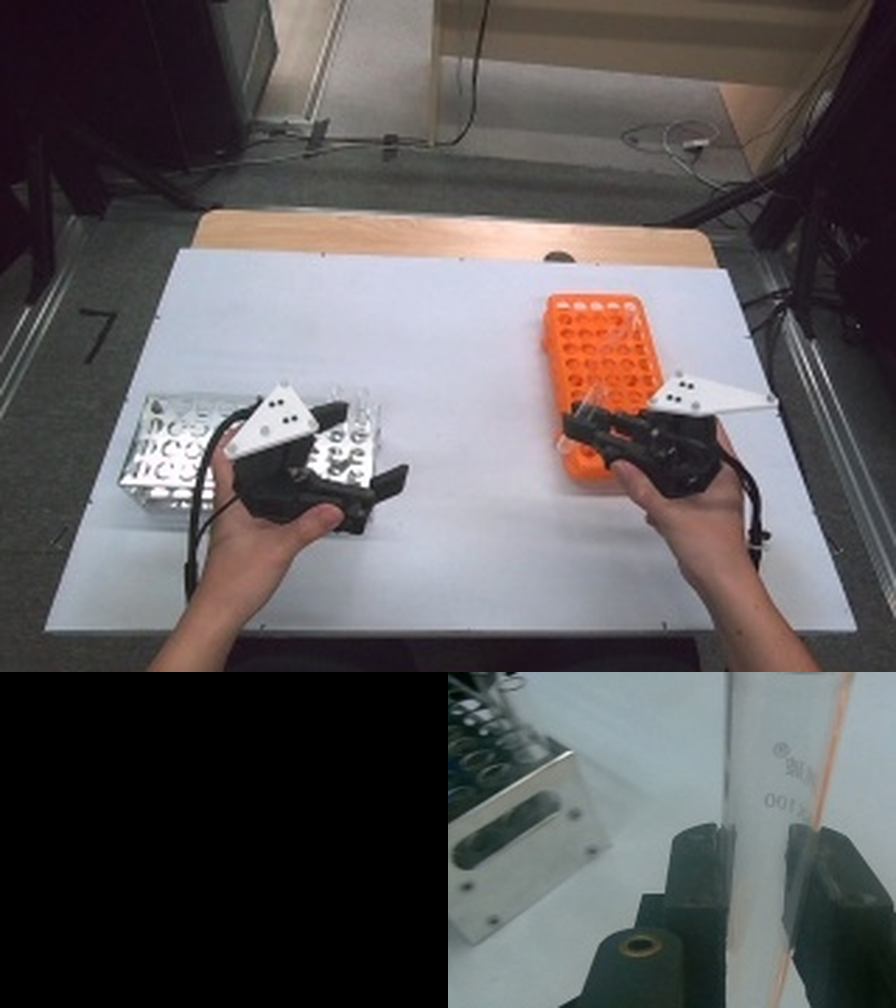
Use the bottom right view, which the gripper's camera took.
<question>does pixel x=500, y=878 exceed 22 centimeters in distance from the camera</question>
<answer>Yes</answer>
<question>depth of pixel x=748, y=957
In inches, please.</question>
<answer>Roughly 3.6 inches</answer>
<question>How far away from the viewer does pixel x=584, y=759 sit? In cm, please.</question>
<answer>Roughly 41.1 centimeters</answer>
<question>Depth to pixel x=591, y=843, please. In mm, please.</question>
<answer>Roughly 319 millimeters</answer>
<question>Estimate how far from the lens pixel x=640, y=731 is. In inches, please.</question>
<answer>Roughly 16.6 inches</answer>
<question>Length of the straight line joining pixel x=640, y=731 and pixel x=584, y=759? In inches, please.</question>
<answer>Roughly 2.0 inches</answer>
